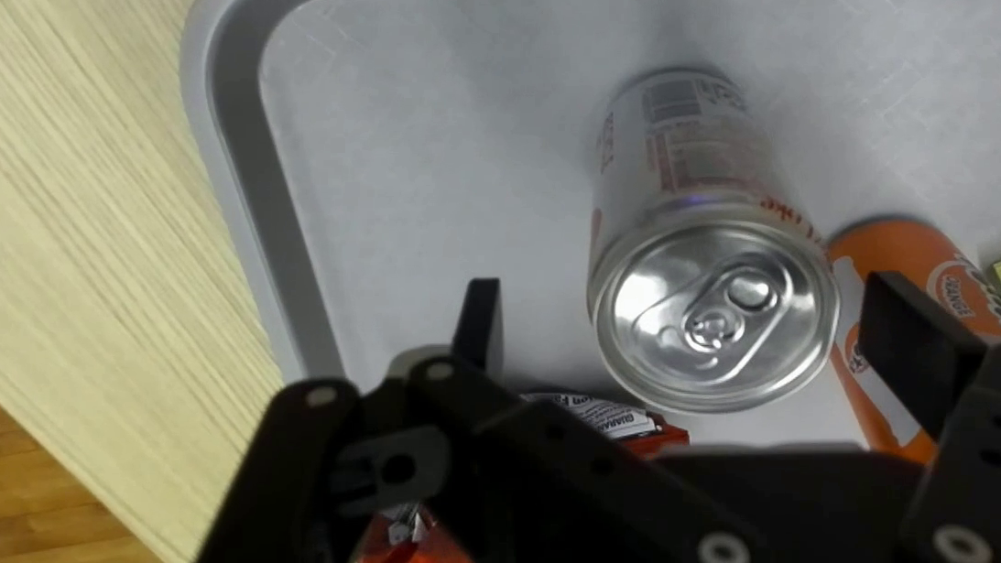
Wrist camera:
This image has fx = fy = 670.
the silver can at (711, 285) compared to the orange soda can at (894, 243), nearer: silver can
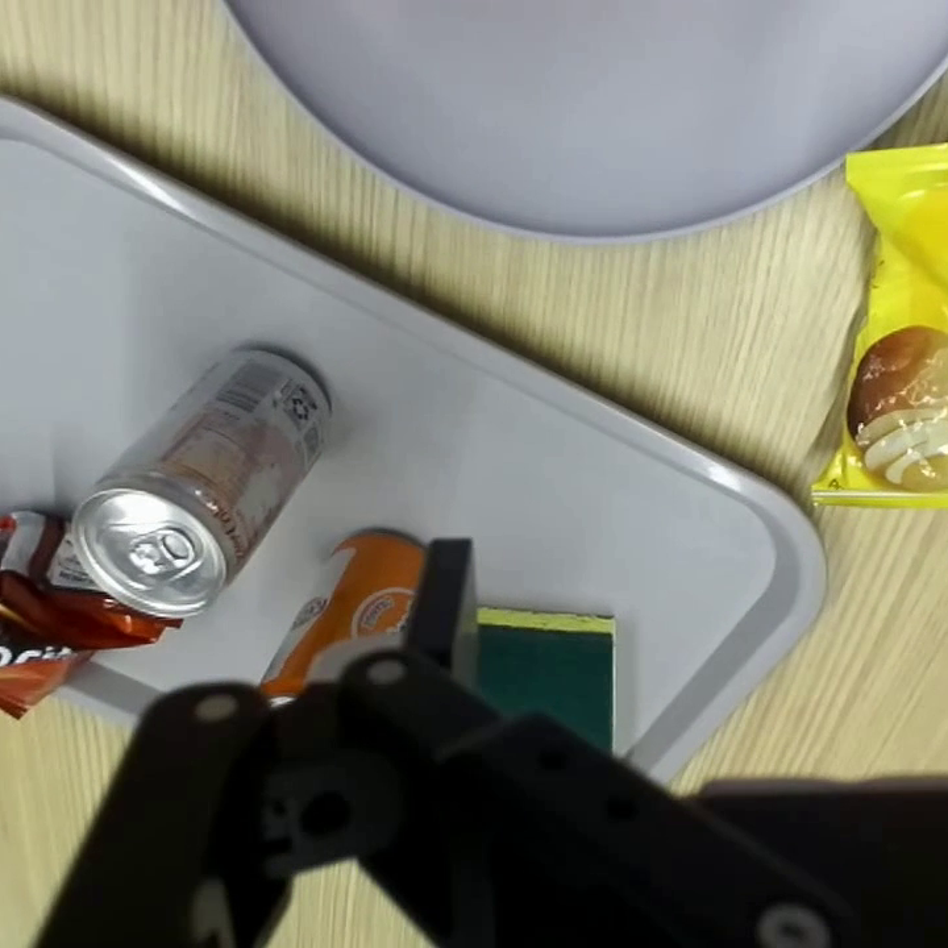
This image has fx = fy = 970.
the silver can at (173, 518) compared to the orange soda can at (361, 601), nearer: silver can
